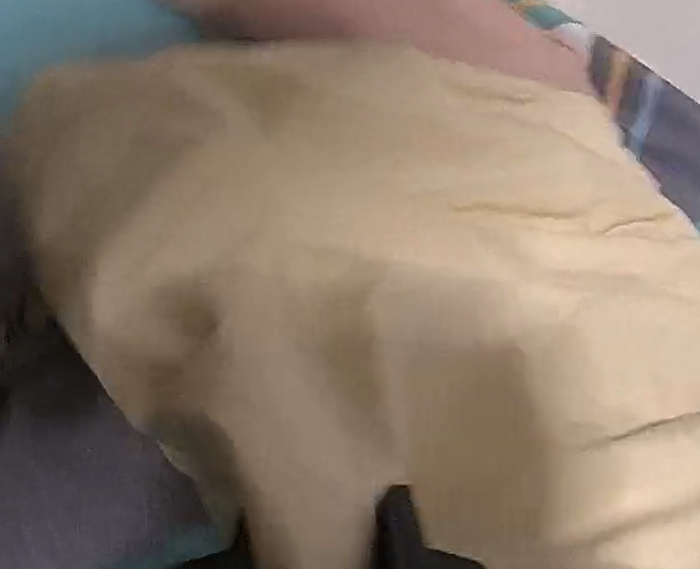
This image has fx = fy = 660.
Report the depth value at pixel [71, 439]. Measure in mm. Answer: 169 millimeters
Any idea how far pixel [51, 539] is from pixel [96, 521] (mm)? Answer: 13 millimeters
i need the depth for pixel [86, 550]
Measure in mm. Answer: 150 millimeters
